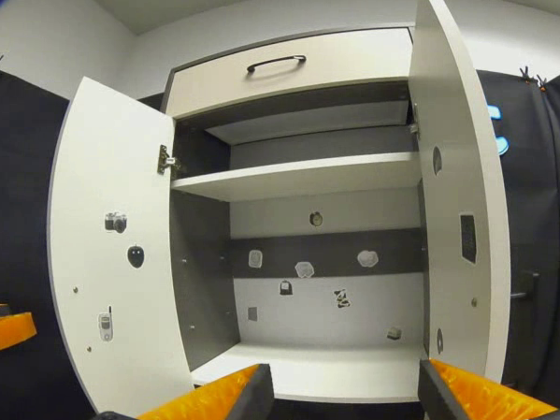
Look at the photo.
**When you look at this photo, can you tell me which of the two, the closed drawer at [292, 75] or point [249, 183], is positioned farther away from the camera that took it?
Options: the closed drawer at [292, 75] | point [249, 183]**
point [249, 183]

**When you look at this photo, can you tell me which of the two, point [494, 230] or point [236, 258], is positioned farther away from the camera that took it?
Options: point [236, 258] | point [494, 230]**
point [236, 258]

**When you look at this photo, can you tell me which of the two, point [484, 306] or point [416, 293], is positioned farther away from the camera that took it?
Options: point [416, 293] | point [484, 306]**
point [416, 293]

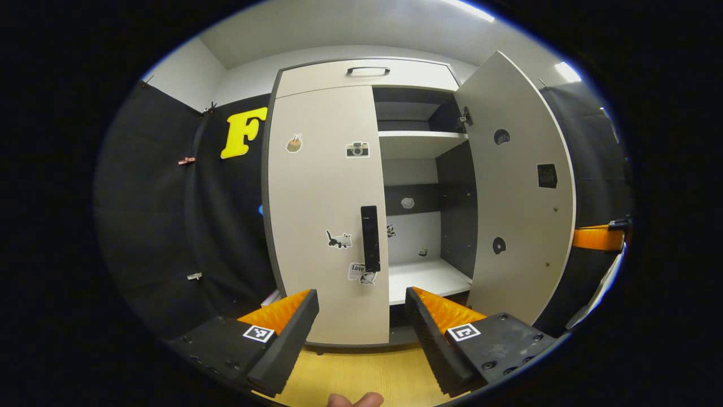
**When you look at this photo, can you tell me which of the two, the black vertical handle at [370, 237] or point [428, 259], is positioned farther away from the camera that took it?
Options: point [428, 259] | the black vertical handle at [370, 237]**
point [428, 259]

**When you look at this photo, can you tell me which of the two, the pale grey shoe cabinet at [366, 70] or point [428, 118], is positioned farther away from the camera that took it?
Options: the pale grey shoe cabinet at [366, 70] | point [428, 118]**
point [428, 118]

**When you look at this photo, can you tell me which of the two, point [434, 137] or point [475, 324], is positioned farther away from the camera that took it?
Options: point [475, 324] | point [434, 137]**
point [434, 137]

